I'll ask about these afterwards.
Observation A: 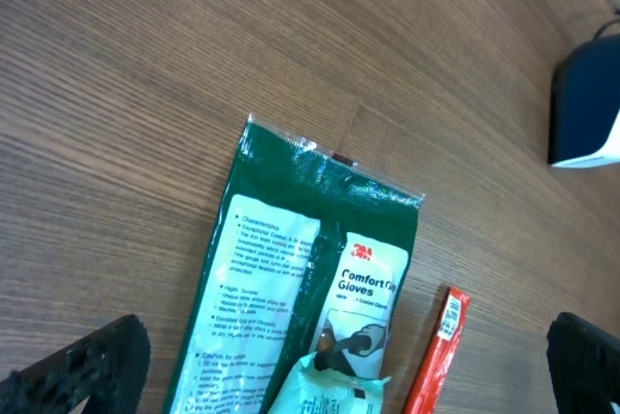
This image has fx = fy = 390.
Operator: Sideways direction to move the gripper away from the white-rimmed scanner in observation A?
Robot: left
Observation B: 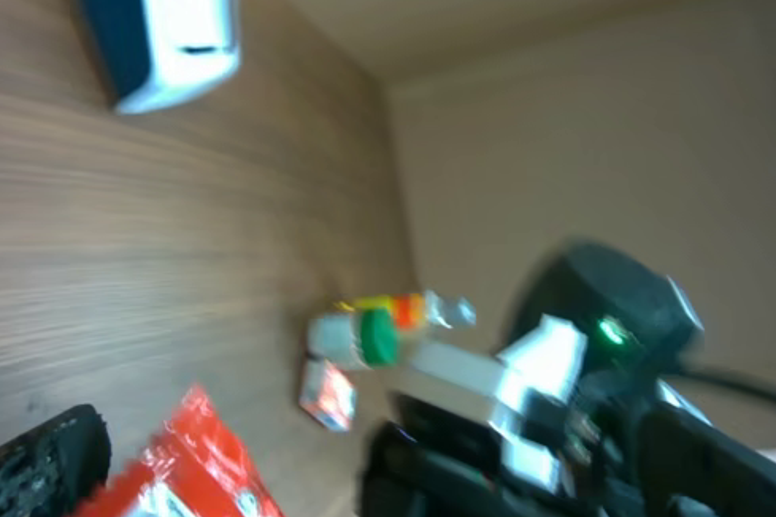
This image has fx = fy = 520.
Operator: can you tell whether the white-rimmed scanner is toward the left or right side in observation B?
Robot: left
